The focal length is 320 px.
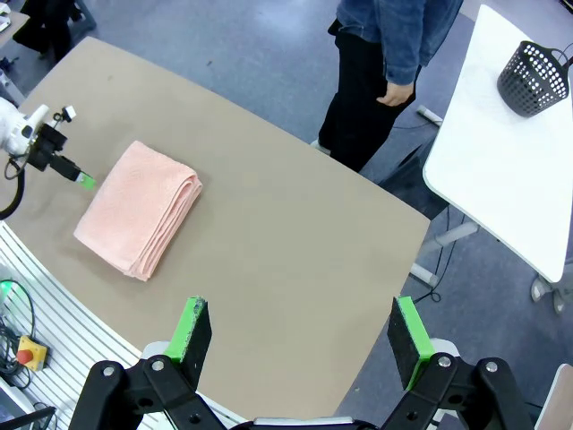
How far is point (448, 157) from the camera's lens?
814 millimetres

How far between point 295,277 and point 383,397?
1223 millimetres

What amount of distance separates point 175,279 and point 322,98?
1.52 meters

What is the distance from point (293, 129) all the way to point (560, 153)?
1.33m

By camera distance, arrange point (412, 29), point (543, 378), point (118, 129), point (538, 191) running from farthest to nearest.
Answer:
point (543, 378) > point (538, 191) > point (118, 129) > point (412, 29)

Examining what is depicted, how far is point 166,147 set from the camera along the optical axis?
2.380ft

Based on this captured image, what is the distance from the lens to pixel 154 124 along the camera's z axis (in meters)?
0.74

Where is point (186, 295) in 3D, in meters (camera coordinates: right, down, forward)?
(-0.208, 0.155, 0.639)

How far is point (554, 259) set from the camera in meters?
0.76

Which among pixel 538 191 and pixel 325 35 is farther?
pixel 325 35

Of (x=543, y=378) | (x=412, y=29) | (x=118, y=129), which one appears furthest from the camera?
(x=543, y=378)

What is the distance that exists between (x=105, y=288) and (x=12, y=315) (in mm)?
445

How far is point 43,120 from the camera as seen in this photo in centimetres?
49.7

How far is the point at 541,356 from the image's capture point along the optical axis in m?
1.56

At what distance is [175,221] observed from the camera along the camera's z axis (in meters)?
0.66

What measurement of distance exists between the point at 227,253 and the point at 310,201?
0.21m

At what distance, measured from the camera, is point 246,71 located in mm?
1837

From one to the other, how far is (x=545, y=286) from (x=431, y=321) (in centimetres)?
91.5

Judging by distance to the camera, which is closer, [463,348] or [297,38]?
[463,348]

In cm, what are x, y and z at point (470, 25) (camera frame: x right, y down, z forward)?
(177.0, -187.9, 237.5)

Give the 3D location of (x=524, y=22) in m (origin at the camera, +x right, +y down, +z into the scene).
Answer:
(2.276, -1.894, 2.079)

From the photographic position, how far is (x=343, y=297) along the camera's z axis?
0.67 meters

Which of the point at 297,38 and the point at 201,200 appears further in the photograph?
the point at 297,38
